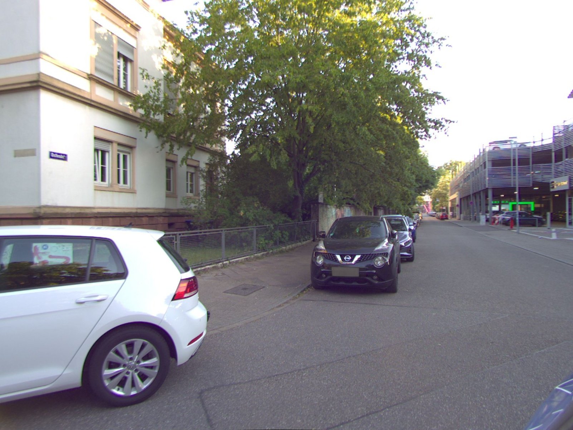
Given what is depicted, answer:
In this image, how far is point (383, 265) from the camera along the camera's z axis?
6786 mm

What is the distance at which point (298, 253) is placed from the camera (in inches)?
531

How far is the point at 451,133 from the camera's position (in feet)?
49.2

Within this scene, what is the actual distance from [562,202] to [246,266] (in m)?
78.8

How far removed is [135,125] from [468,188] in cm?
6379

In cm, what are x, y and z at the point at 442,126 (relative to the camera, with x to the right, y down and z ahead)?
(654, -357, 1496)

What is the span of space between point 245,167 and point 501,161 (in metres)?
47.2

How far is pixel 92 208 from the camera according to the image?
11335 mm

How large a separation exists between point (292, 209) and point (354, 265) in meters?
10.5

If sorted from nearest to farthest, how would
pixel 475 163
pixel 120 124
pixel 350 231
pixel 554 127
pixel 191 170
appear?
pixel 350 231, pixel 120 124, pixel 191 170, pixel 554 127, pixel 475 163

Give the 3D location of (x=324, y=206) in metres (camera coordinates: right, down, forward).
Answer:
(2.17, -0.48, 20.51)

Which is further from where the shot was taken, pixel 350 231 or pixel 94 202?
pixel 94 202

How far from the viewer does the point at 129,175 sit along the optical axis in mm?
13451

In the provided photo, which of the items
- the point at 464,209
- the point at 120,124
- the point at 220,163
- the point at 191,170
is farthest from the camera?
the point at 464,209

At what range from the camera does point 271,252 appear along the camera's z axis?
1307 centimetres

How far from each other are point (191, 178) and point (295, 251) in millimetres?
8327

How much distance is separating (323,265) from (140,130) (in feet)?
33.3

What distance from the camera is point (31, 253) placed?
346 centimetres

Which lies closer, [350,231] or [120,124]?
[350,231]

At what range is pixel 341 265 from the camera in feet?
22.4

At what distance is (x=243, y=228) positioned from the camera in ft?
42.8

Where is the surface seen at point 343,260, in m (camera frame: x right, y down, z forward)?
(1.09, 0.84, 6.86)

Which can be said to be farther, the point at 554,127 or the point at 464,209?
the point at 464,209
